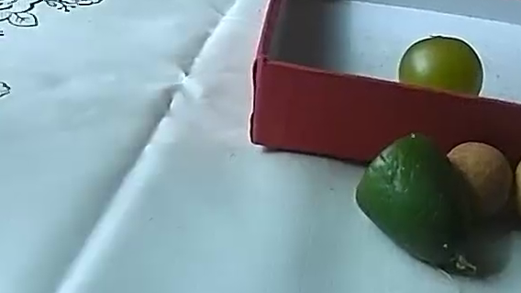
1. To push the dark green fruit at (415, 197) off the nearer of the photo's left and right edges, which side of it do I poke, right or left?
left
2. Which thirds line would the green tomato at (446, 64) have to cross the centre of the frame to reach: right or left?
left
